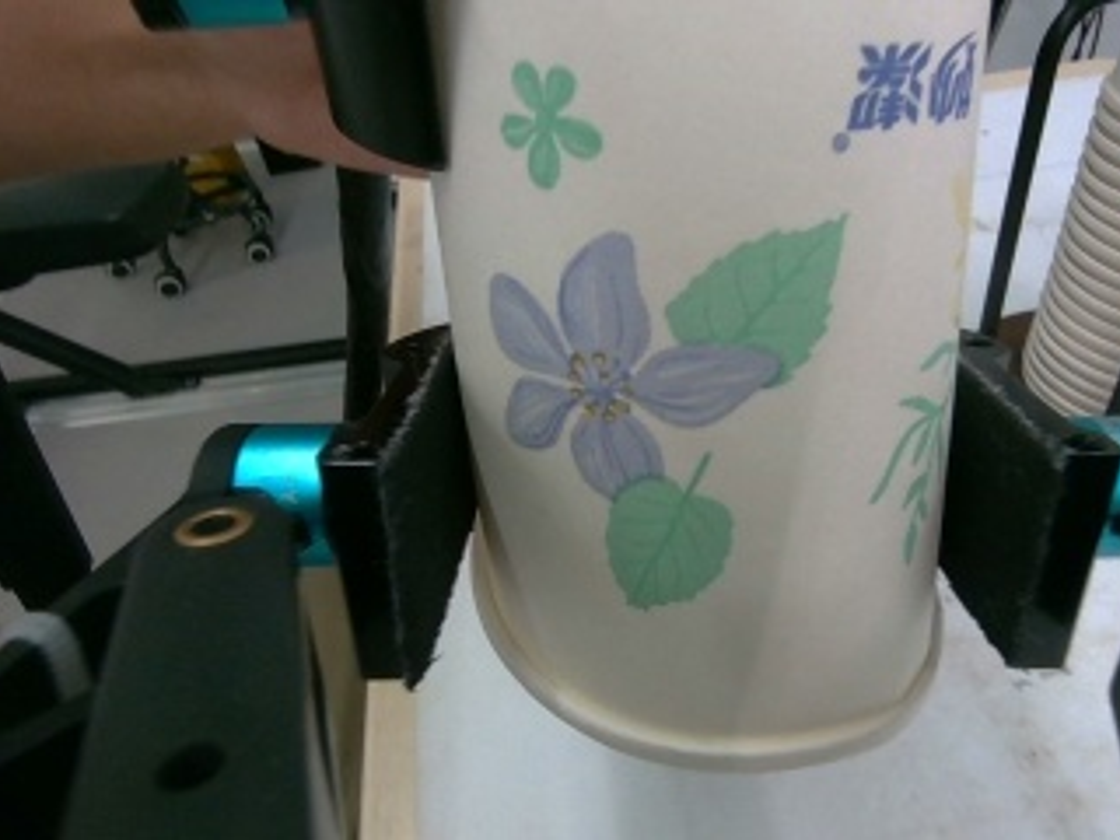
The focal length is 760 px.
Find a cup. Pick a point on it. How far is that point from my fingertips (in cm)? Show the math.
Where the fingertips would meet: at (685, 463), depth ≈ 11.2 cm
Cup: at (705, 183), depth ≈ 6.7 cm
Ahead = object depth - fingertip depth = 6.7 - 11.2 = -4.5 cm
Right of the fingertips ≈ -0.2 cm
Down from the fingertips ≈ -2.7 cm
Straight-line distance = sqrt(ahead^2 + right^2 + down^2) = sqrt((-4.5)^2 + (-0.2)^2 + (-2.7)^2) = 5.3 cm
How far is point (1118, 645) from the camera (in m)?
0.20
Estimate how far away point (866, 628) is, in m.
0.09
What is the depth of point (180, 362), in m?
1.38
